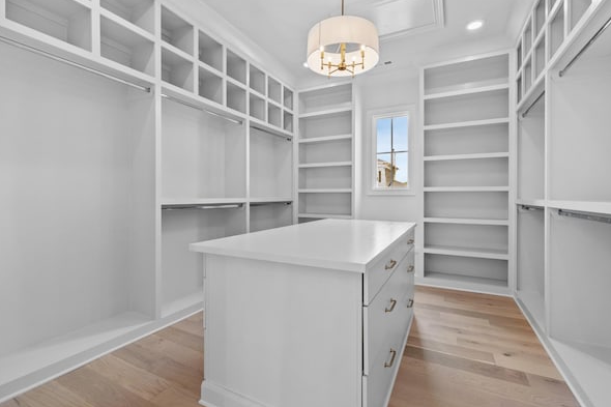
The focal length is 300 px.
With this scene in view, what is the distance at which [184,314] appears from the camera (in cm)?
255

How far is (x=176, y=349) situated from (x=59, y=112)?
178 cm

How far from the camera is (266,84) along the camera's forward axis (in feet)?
11.8

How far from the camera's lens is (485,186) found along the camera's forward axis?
332 cm

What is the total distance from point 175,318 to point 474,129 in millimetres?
3665

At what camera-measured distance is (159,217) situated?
7.55ft

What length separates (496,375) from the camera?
5.56 ft

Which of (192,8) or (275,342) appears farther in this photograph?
(192,8)

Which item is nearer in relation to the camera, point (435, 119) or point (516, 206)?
point (516, 206)

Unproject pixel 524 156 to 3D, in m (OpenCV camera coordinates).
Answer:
(2.23, -0.48, 3.00)

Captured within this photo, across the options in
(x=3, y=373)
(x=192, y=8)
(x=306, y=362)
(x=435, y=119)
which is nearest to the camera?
(x=306, y=362)

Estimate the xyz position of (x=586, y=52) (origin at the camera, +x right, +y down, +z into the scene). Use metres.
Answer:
(1.65, -0.89, 1.71)

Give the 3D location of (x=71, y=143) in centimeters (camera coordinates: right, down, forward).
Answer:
(-164, -42, 209)

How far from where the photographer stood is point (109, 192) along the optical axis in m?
2.32

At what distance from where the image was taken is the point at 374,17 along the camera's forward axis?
273cm

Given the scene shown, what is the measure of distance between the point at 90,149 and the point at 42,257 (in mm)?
796

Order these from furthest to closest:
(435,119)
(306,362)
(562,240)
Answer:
(435,119) → (562,240) → (306,362)

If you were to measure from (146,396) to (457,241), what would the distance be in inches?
133

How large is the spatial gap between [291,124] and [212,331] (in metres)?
3.31

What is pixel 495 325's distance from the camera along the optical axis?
238 centimetres

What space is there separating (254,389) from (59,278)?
5.40 feet

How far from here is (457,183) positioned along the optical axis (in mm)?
3535

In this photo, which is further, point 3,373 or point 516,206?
point 516,206
